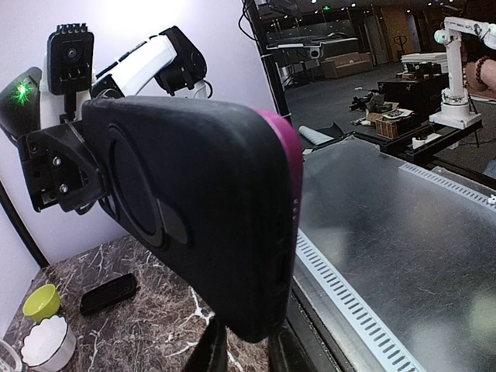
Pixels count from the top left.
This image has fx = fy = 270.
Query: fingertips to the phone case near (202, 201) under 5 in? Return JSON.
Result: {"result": true}
